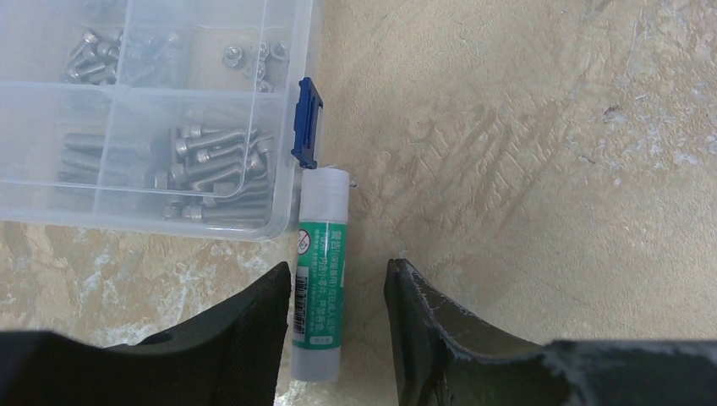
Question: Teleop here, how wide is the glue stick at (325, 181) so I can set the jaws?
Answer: I'd put it at 1.7 centimeters.

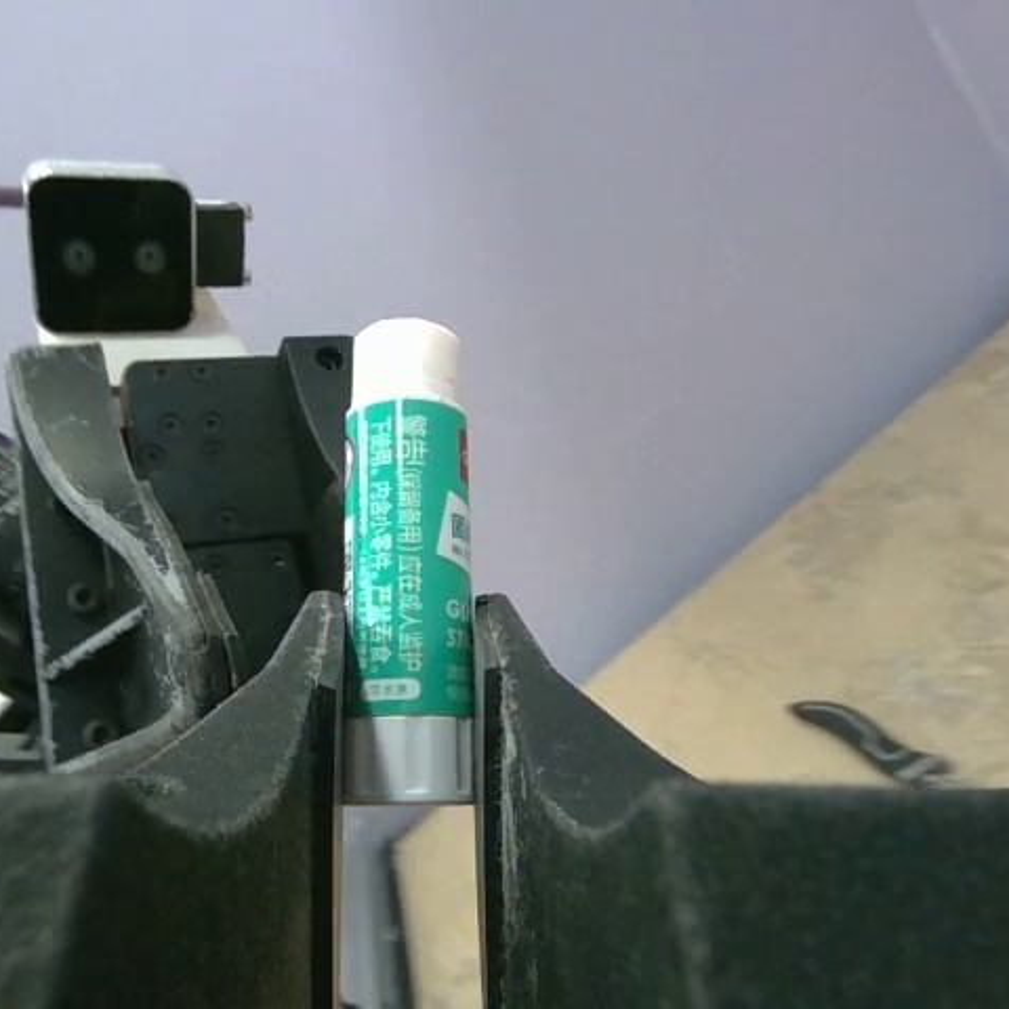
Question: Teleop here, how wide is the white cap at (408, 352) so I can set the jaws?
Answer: I'd put it at 1.7 centimeters.

